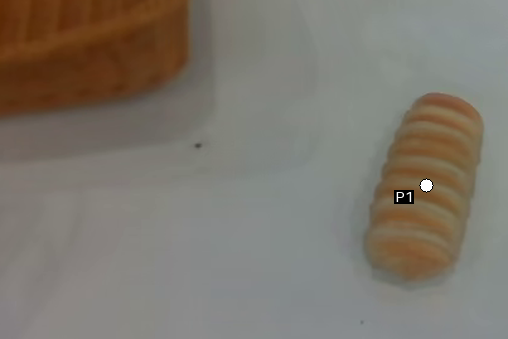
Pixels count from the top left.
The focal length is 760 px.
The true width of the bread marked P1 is 6 centimetres.
